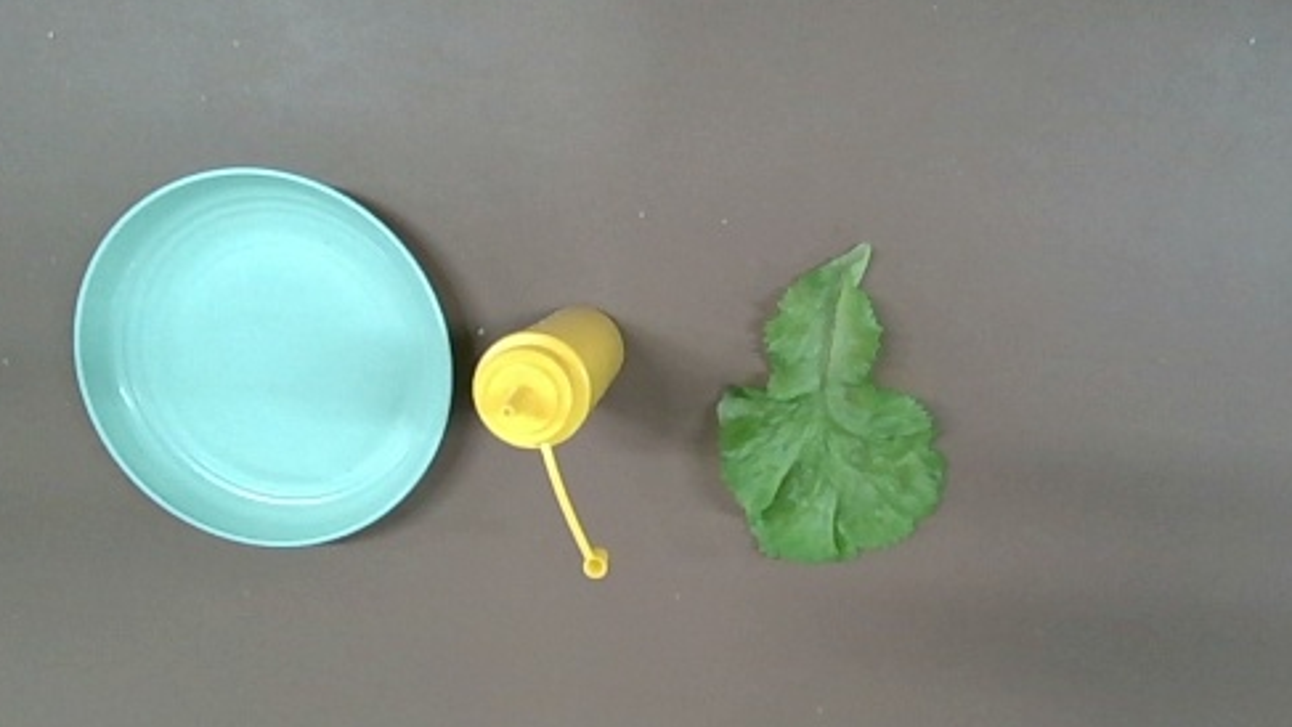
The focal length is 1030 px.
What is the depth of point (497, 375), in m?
0.401
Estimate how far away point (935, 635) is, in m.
0.581
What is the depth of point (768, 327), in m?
0.538
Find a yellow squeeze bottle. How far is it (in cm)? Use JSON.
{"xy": [547, 375], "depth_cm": 40.0}
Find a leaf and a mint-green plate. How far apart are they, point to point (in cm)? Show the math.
Leaf: pixel (829, 457), depth ~ 55.0 cm
Mint-green plate: pixel (258, 335), depth ~ 54.5 cm
Difference in the image plane ~ 31.1 cm
Depth difference = 55.0 - 54.5 = 0.5 cm
Straight-line distance = sqrt(difference in the image plane**2 + depth difference**2) = sqrt(31.1**2 + 0.5**2) = 31.1 cm
